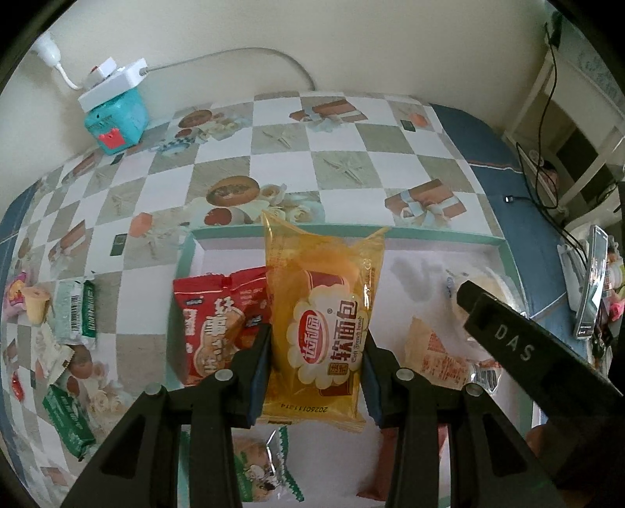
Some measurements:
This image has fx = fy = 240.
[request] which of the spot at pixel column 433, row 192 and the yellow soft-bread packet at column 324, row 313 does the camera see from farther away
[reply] the spot at pixel column 433, row 192
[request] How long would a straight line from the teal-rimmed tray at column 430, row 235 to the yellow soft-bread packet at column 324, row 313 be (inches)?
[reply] approximately 5.5 in
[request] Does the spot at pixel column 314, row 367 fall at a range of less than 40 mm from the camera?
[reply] no
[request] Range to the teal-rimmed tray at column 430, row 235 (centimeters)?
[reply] approximately 18.1 cm
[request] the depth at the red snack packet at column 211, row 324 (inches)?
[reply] approximately 4.9 in
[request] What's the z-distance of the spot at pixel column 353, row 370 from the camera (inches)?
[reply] approximately 3.5 in
